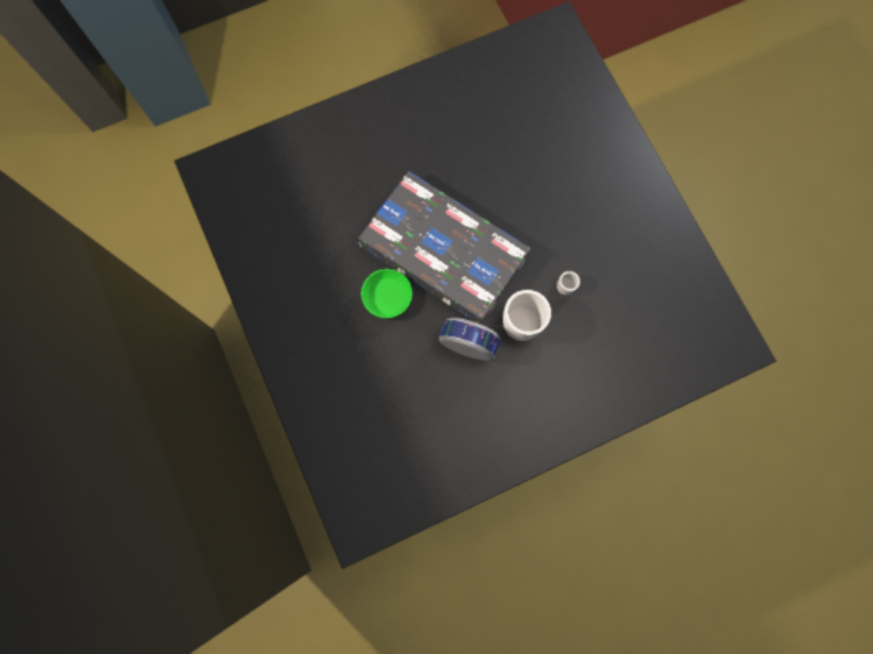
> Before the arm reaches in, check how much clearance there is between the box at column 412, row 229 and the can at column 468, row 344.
1.8 centimetres
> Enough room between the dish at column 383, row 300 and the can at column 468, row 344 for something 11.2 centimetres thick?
no
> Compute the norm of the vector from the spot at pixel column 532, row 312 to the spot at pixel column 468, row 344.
14.6 centimetres
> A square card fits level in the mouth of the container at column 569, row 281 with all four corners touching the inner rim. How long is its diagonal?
2.5 centimetres
